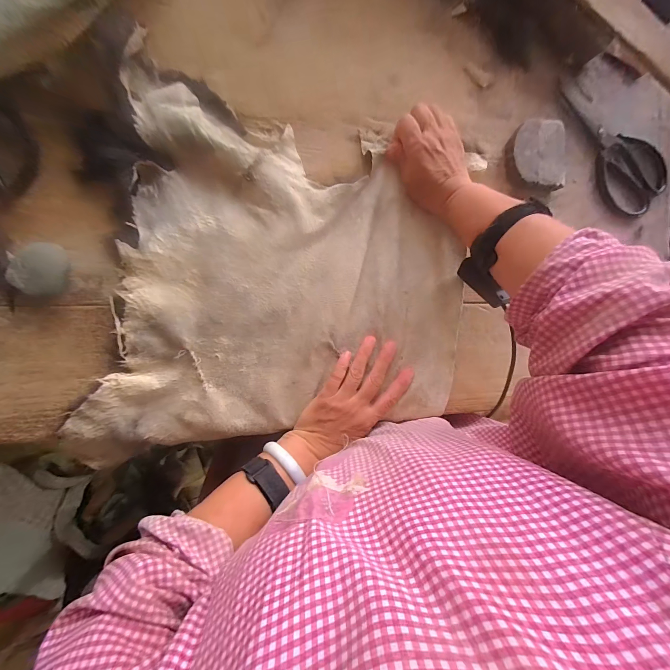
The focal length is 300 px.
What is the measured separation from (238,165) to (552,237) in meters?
0.331

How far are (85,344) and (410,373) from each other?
0.385 metres

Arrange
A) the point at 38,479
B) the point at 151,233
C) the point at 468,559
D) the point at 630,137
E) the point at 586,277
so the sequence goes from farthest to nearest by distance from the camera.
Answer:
the point at 38,479, the point at 630,137, the point at 151,233, the point at 586,277, the point at 468,559

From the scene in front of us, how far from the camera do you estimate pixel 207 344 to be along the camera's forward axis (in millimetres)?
350

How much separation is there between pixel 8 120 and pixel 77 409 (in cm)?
32.1

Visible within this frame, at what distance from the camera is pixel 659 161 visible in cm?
45.1

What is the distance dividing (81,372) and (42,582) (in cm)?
120.4

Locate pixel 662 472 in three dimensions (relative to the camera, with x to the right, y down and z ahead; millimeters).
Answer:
(157, 66, 144)

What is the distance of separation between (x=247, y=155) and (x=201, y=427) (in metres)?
0.318

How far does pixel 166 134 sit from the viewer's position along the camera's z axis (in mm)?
328

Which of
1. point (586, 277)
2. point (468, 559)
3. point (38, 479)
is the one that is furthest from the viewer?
point (38, 479)

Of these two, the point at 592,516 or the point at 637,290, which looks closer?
the point at 592,516

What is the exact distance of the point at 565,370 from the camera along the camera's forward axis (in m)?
0.209

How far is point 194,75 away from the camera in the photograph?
0.358 metres

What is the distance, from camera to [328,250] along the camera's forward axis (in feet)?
1.208

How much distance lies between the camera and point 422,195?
37.4 cm

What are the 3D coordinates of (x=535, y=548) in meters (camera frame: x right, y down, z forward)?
(0.100, 0.106, 0.149)

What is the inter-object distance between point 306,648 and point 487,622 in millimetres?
80

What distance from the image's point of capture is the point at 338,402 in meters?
0.356

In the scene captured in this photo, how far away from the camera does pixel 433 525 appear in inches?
6.84

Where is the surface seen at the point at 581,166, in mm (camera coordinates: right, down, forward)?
(356, -244, 433)

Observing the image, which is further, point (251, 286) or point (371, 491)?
point (251, 286)
